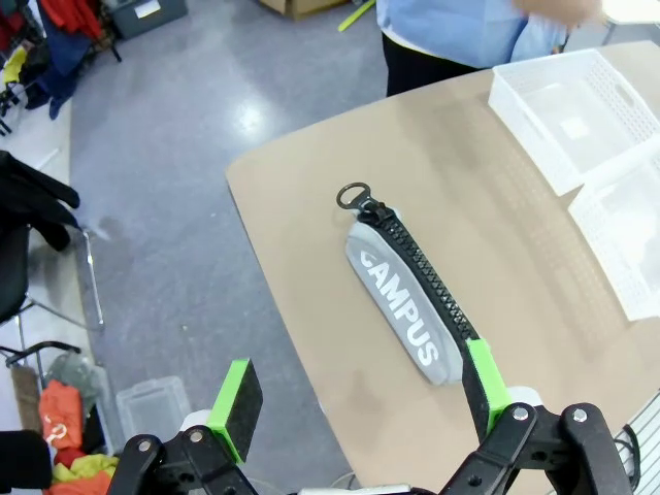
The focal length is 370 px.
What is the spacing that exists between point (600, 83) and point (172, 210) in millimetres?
1601

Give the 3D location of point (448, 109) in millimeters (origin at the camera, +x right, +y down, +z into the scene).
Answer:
(182, -226, 542)

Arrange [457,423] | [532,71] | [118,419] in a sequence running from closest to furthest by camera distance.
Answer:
[457,423]
[532,71]
[118,419]

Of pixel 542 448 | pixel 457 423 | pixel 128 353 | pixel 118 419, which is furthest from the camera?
pixel 128 353

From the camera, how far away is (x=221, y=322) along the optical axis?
1381 millimetres

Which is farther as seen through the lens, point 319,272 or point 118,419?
point 118,419

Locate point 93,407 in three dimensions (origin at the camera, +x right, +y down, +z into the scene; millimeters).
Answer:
(-863, 557, 1076)

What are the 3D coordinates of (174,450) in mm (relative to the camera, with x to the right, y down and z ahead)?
(-45, 56, 91)

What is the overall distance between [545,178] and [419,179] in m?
0.200

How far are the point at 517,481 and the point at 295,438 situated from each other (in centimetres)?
101.8

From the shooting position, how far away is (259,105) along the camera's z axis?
173.9 centimetres

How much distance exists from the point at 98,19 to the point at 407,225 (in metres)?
2.640

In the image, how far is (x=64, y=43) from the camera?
1.585 m

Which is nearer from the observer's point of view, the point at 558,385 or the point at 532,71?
the point at 558,385

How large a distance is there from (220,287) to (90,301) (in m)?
0.645

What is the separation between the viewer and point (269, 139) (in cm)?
166.2

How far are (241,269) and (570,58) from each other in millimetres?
1293

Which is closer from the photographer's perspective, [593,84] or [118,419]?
[593,84]

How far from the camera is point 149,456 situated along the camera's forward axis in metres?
0.083

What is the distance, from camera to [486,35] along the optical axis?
571 mm

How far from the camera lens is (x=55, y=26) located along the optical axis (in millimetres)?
1449

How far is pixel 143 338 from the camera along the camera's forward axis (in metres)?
1.362

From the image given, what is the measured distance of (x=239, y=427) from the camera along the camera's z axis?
11.1 centimetres
